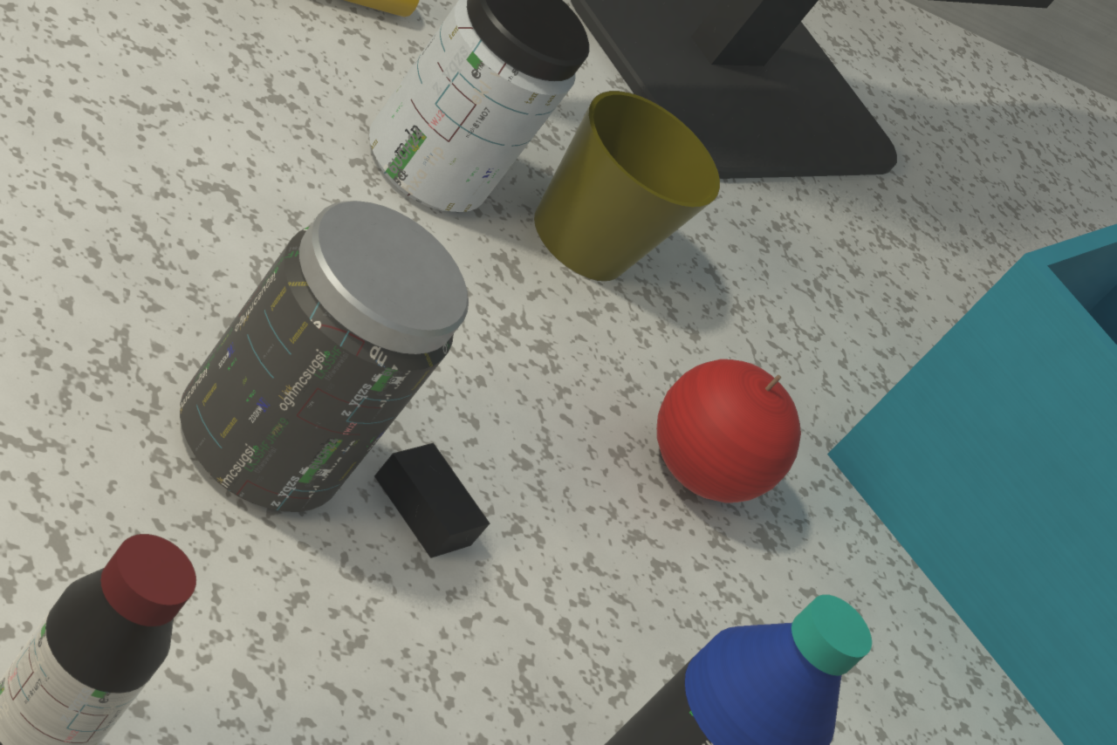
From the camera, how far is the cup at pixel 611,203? I'd estimate 1230 millimeters.
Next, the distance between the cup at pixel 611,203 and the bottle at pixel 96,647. Somewhere around 503 millimeters.
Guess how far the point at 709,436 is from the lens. Depth: 1154 millimeters.
